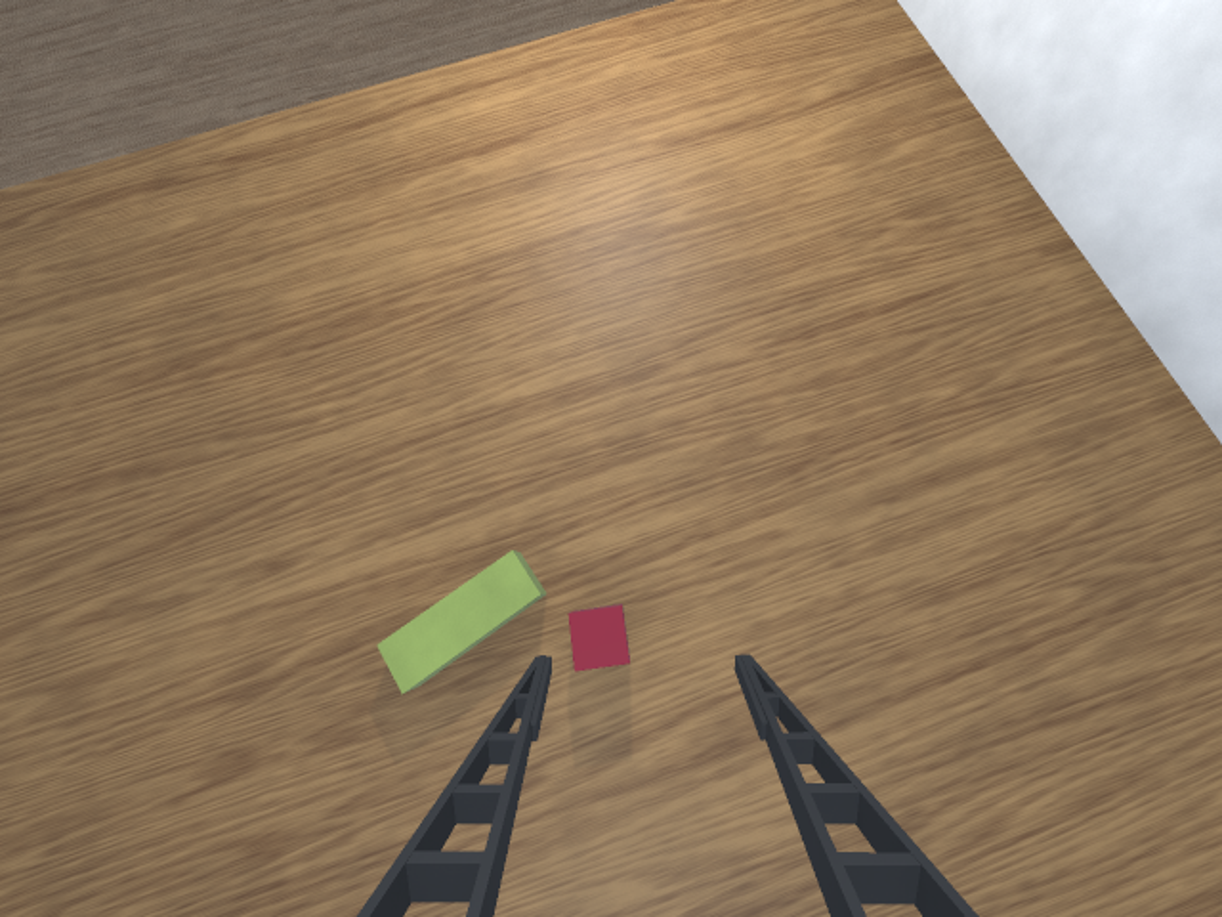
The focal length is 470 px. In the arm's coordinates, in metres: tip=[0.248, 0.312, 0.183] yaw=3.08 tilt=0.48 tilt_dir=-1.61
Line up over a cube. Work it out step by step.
Cube: at (598, 637)
Where the gripper would land: (635, 629)
Gap right in the image ~ -0.023 m
Gap up in the image ~ -0.001 m
Image right, in the arm's axes = (cos(yaw), sin(yaw)) = (cos(3.08), sin(3.08)) = (-0.998, 0.062)
Image up, in the arm's axes = (-sin(yaw), cos(yaw)) = (-0.062, -0.998)
Move = gap right * image right + gap up * image up = -0.023 * (-0.998, 0.062) + (-0.001) * (-0.062, -0.998) = (0.023, 0.000) m
New position = tip + move = (0.248, 0.312) + (0.023, 0.000) = (0.271, 0.312) m
Length of the move = sqrt(0.023**2 + 0.000**2) = 0.023 m
Lined up before moving (within 0.02 m)? 0.023 >= 0.02, so no
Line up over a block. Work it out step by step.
Block: at (461, 621)
Where the gripper would land: (635, 629)
Gap right in the image ~ -0.109 m
Gap up in the image ~ 0.007 m
Image right, in the arm's axes = (cos(yaw), sin(yaw)) = (cos(3.08), sin(3.08)) = (-0.998, 0.062)
Image up, in the arm's axes = (-sin(yaw), cos(yaw)) = (-0.062, -0.998)
Move = gap right * image right + gap up * image up = -0.109 * (-0.998, 0.062) + 0.007 * (-0.062, -0.998) = (0.108, -0.014) m
New position = tip + move = (0.248, 0.312) + (0.108, -0.014) = (0.356, 0.298) m
Length of the move = sqrt(0.108**2 + (-0.014)**2) = 0.109 m
Lined up before moving (within 0.02 m)? 0.109 >= 0.02, so no
